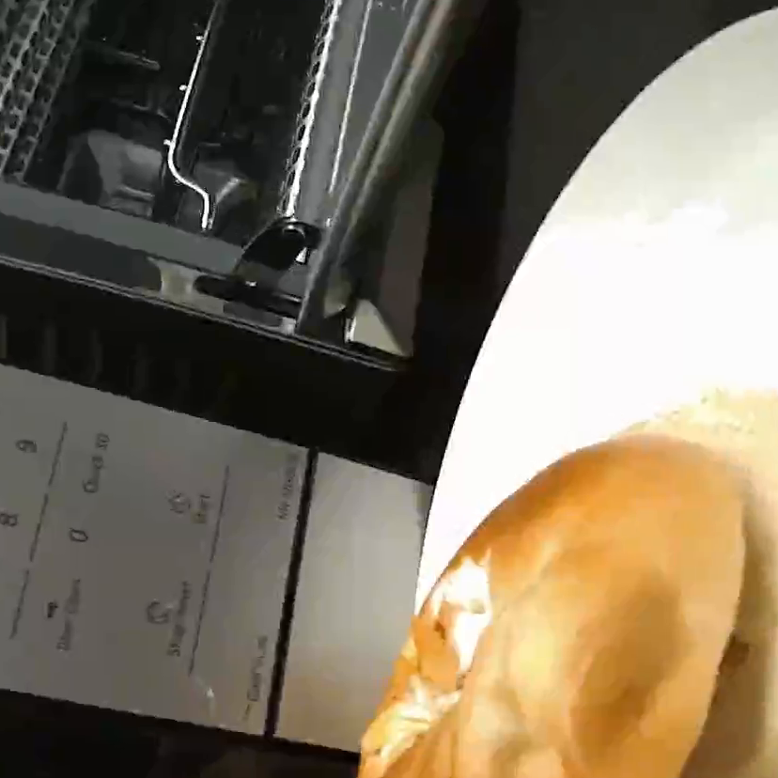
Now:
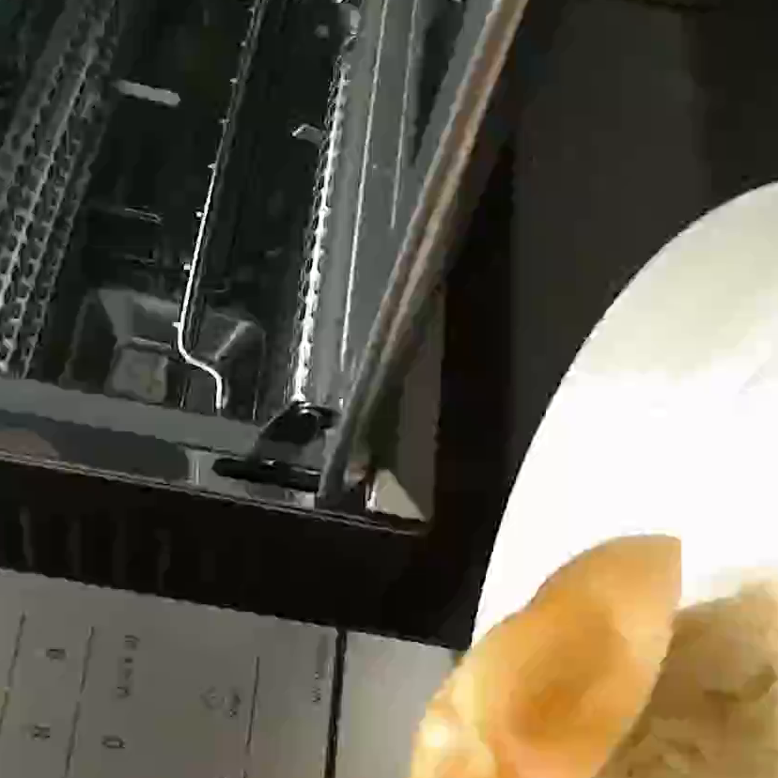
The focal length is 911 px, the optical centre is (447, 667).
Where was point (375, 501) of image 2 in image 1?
[354, 332]
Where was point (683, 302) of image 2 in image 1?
[671, 130]
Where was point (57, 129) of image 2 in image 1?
out of view
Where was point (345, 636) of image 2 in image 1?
[315, 455]
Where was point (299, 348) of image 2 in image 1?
[288, 188]
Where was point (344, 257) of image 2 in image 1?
[340, 96]
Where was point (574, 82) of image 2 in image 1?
out of view
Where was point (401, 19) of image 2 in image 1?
out of view
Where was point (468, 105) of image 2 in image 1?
out of view
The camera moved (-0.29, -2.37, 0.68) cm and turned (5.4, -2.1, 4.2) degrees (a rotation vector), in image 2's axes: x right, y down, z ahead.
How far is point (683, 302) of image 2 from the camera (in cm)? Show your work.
In image 1: (671, 130)
Lens distortion: too large to triangulate
Depth: about 19.2 cm
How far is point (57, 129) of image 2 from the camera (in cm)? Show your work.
In image 1: out of view, so can't triangulate
Depth: about 43.3 cm
